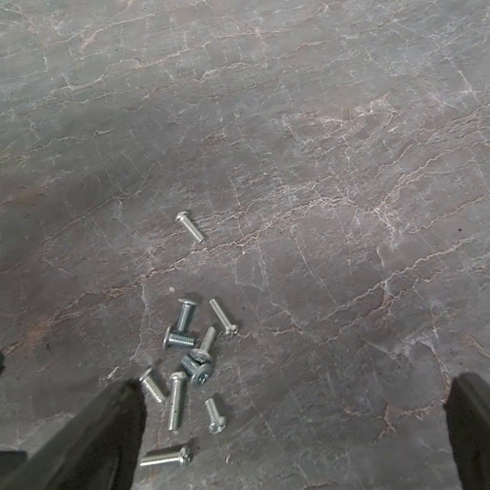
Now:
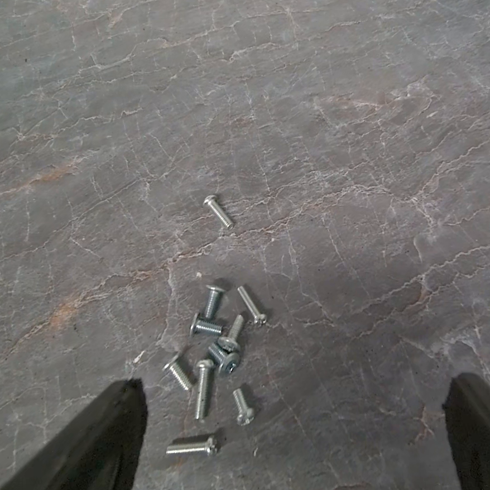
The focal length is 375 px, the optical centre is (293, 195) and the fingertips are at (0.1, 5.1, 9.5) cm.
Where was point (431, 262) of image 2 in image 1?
[392, 268]
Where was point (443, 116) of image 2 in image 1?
[403, 130]
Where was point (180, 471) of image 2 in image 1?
[154, 483]
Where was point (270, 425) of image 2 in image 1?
[242, 432]
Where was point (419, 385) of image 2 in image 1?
[383, 386]
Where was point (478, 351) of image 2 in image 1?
[436, 350]
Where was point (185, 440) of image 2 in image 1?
[159, 452]
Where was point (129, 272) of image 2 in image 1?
[103, 289]
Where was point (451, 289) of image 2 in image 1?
[411, 293]
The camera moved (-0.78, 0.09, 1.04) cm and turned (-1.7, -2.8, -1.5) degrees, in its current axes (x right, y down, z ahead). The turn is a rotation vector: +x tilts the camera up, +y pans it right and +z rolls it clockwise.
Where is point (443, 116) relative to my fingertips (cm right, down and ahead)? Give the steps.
In image 1: (403, 130)
Lens distortion: small
With the camera's turn undone = (403, 130) rotated by (1.7, 2.8, 1.5) degrees = (426, 121)
Disparity in x = 426 - 443 = -17 px
Pixels from centre = 426 - 293 = 133 px
Depth = (focal length * move right - pixels from centre * move ahead) / disparity = (375 * (-0.78) - 133 * 1.04) / (-17) = (-292.5 - 138.32) / (-17) = -430.82 / (-17) = 25.3 cm
Right of the camera ~ 10.2 cm
Down from the camera ~ -4.9 cm
From the fingertips = (right, down, depth) - fingertips = (10.2, -4.9, 25.3) - (0.1, 5.1, 9.5) = (10.1, -10.0, 15.8) cm
Between the fingers? no
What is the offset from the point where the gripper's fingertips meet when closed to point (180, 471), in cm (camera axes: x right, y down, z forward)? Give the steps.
In image 1: (154, 483)
Lens distortion: small, but non-square pixels can throw off triangulation
Depth ~ 16.4 cm
Right of the camera ~ -4.9 cm
Down from the camera ~ 11.3 cm
From the fingertips = (right, down, depth) - fingertips = (-4.9, 11.3, 16.4) - (0.1, 5.1, 9.5) = (-5.0, 6.2, 6.9) cm
Between the fingers? no
